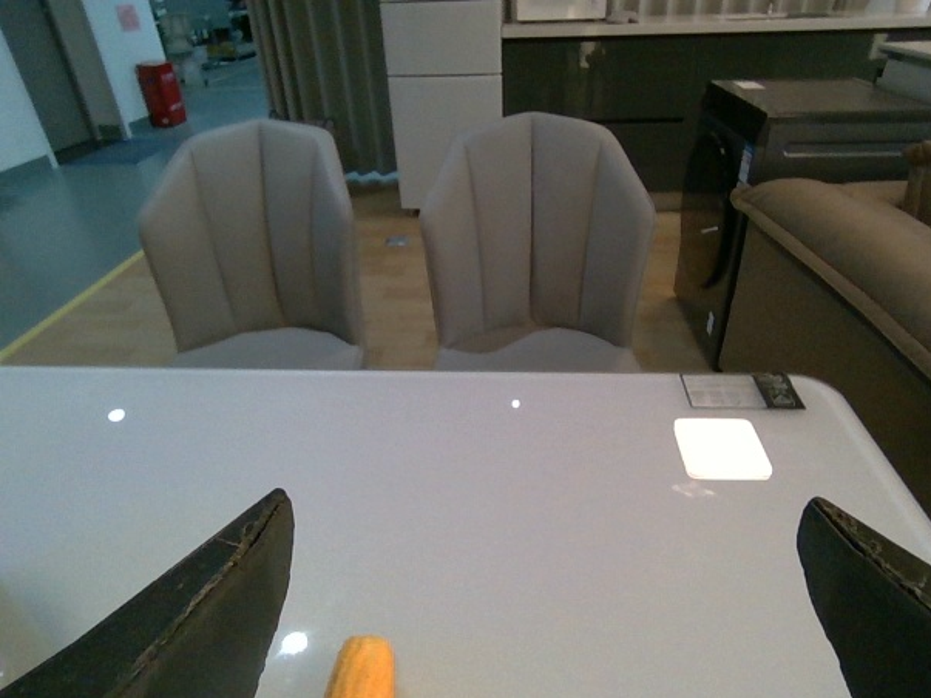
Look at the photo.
the corn cob observed depth (cm) = 37.3
the corn cob side relative to gripper (left/right) = left
